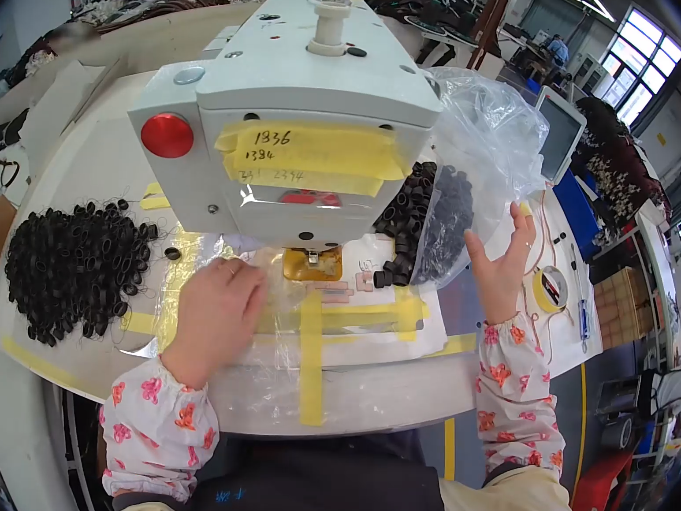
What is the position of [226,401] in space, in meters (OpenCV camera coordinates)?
(-0.123, 0.160, 0.245)

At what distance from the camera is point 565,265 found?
0.468 metres

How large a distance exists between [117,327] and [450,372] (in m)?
0.433

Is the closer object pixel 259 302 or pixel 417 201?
pixel 259 302

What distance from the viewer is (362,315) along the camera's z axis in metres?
0.318

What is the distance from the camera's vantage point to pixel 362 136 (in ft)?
0.378

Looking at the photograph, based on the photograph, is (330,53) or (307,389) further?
(307,389)

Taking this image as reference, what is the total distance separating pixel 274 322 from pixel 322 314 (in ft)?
0.187

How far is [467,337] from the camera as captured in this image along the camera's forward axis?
33.6 cm

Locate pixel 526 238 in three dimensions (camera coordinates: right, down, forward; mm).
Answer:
(215, -19, 260)

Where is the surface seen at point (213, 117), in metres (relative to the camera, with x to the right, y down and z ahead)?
(-0.056, -0.061, 0.099)

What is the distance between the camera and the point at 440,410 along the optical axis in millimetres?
286

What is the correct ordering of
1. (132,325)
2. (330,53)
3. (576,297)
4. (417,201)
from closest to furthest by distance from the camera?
(330,53)
(132,325)
(417,201)
(576,297)

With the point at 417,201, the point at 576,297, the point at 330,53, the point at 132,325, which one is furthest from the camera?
the point at 576,297

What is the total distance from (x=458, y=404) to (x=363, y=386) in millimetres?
138

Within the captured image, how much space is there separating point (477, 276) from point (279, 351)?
23.3 cm

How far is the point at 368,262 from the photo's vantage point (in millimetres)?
350

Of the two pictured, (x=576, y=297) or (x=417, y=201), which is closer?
(x=417, y=201)

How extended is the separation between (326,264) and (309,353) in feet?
0.374

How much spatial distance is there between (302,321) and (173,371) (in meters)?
0.155

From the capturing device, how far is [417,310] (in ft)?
1.100

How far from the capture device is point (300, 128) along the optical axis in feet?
0.357

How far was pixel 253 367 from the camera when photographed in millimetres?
263
